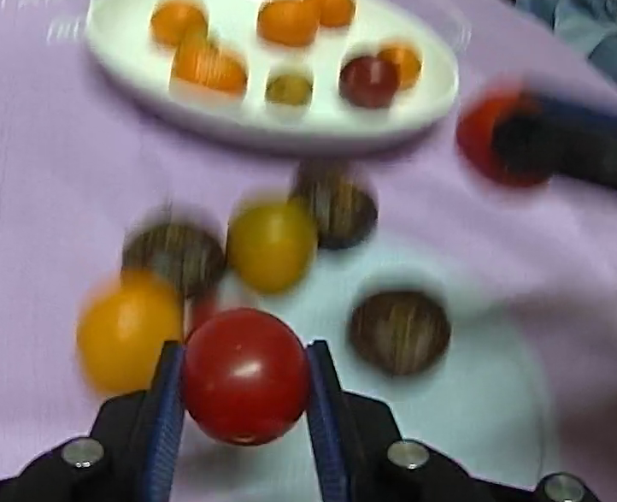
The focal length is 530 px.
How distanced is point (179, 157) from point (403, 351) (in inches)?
5.78

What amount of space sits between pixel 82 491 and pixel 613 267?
11.71 inches

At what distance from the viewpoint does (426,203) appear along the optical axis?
27.6 centimetres

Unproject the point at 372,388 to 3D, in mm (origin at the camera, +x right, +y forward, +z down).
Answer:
(25, 194, 52)

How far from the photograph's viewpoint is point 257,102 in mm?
299

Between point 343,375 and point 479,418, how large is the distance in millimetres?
59

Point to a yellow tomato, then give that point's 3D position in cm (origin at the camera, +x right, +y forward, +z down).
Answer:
[271,247], at (-1.4, 19.5, -0.1)

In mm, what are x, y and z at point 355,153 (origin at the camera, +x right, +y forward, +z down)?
(27, 293, -55)

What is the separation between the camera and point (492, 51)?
44.6 cm

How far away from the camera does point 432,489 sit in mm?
72

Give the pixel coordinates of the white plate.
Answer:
(124, 55)

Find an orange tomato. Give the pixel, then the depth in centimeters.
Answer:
(128, 333), 15.3 centimeters

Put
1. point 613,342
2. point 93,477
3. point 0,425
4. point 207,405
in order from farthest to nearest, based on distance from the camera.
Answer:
point 613,342 → point 0,425 → point 207,405 → point 93,477

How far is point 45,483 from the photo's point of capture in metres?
0.065

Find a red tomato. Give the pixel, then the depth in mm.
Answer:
(245, 377), 103 mm

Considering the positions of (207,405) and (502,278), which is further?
(502,278)

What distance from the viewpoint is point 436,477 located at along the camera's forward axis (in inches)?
2.92

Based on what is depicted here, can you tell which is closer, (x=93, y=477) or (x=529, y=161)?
(x=93, y=477)

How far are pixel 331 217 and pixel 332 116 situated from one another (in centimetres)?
10.6

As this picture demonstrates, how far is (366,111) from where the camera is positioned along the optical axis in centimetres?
30.7

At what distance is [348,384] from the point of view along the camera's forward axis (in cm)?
19.3
